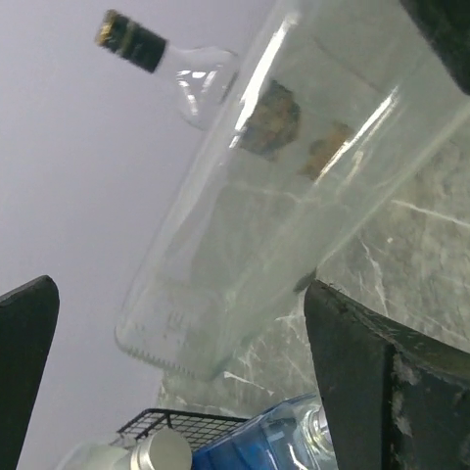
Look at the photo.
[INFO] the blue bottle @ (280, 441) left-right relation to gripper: Right.
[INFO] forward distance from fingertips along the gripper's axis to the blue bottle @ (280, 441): 0.6 centimetres.
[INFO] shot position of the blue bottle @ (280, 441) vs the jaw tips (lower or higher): Lower.
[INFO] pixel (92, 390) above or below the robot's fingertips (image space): Below.
